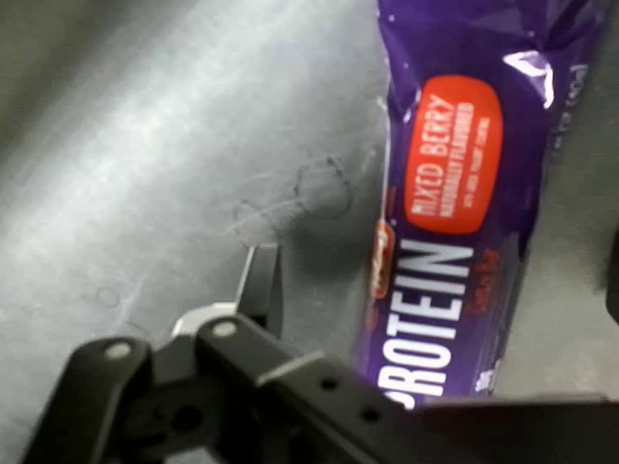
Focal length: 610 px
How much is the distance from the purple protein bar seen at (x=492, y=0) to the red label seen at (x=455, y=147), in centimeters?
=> Just about 3.1 centimeters.
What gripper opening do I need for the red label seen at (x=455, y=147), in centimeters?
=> 1.9 centimeters, roughly.
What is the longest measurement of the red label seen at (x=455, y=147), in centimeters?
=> Somewhere around 3.6 centimeters.
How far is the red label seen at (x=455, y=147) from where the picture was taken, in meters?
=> It's roughly 0.132 meters from the lens.
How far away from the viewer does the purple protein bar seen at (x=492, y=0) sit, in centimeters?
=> It's about 11.9 centimeters away.
